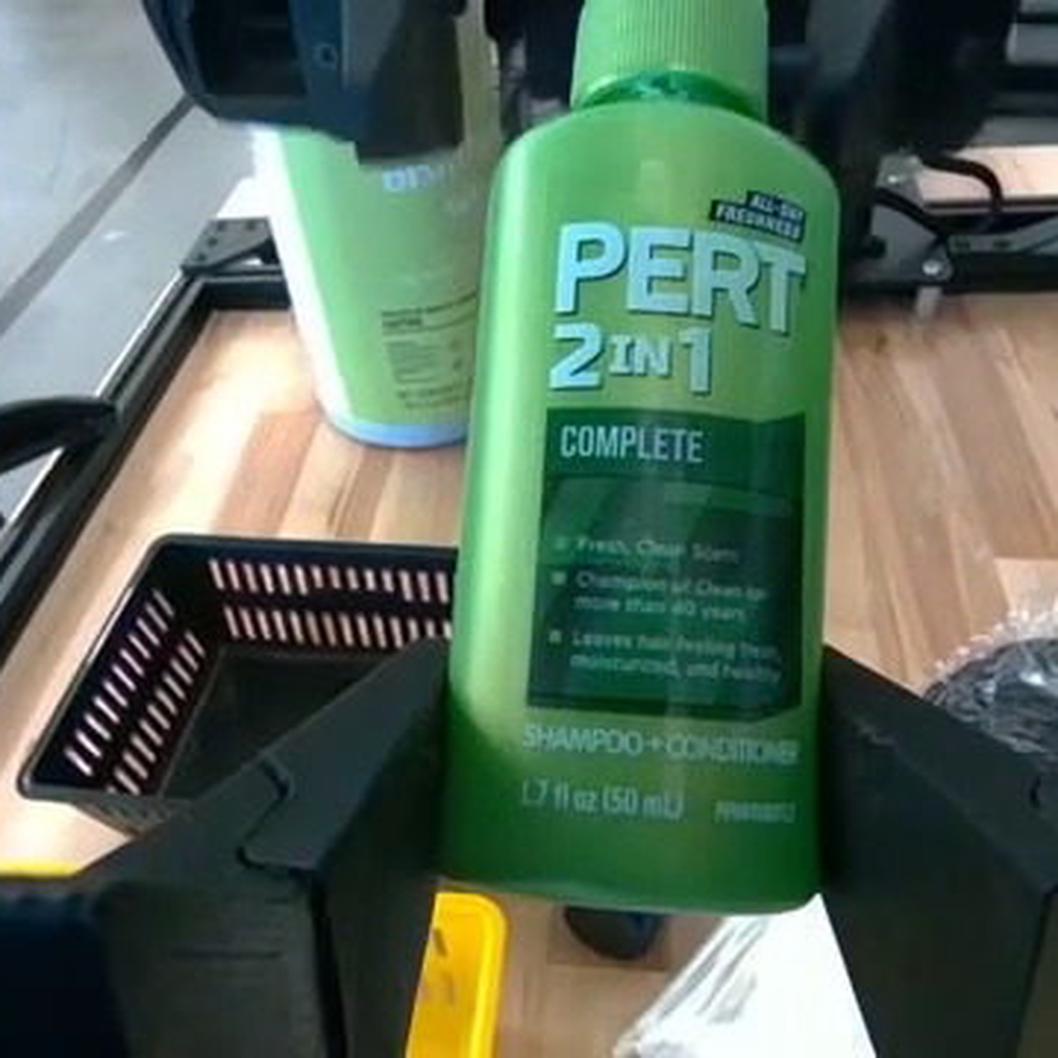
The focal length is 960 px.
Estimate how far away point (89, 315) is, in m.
2.295
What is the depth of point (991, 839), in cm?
6.5
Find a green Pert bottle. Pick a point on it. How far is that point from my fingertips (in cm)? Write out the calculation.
Where the fingertips would meet: at (617, 703), depth ≈ 11.0 cm
Green Pert bottle: at (636, 630), depth ≈ 8.6 cm
Ahead = object depth - fingertip depth = 8.6 - 11.0 = -2.4 cm
Right of the fingertips ≈ 0.0 cm
Down from the fingertips ≈ -1.1 cm
Distance = √(ahead² + right² + down²) = √((-2.4)² + 0.0² + (-1.1)²) = 2.6 cm
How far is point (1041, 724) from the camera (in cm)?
32.0
